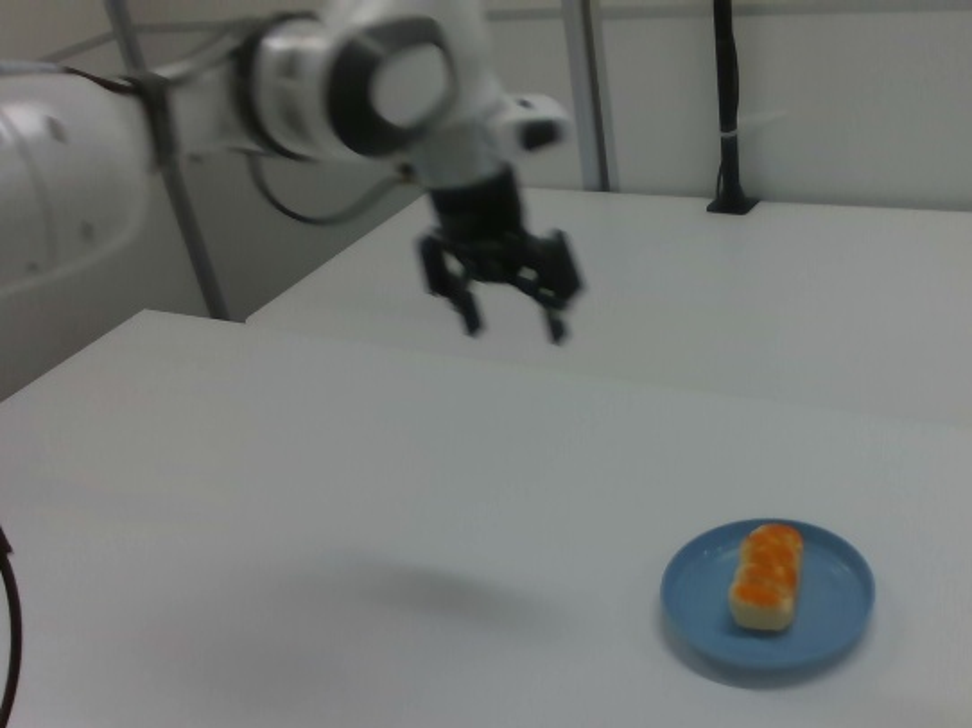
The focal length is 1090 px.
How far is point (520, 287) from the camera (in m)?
0.915
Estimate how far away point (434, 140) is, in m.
0.824
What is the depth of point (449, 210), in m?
0.870
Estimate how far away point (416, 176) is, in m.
0.857
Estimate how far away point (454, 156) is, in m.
0.832
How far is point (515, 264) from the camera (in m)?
0.909
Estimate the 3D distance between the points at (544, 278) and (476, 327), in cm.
9.9
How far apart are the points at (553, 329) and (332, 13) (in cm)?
31.4
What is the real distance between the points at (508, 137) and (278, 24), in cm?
18.5
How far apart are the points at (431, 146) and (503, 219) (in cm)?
8.6
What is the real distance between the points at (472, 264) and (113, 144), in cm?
37.0
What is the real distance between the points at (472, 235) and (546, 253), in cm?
6.1
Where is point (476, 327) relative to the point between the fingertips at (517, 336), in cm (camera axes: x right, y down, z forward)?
-3.9, -1.0, 1.7
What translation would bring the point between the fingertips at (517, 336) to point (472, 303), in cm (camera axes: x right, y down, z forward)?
-4.1, -3.0, 0.8
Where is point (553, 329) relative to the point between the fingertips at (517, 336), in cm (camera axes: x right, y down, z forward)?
3.3, -0.3, -4.2
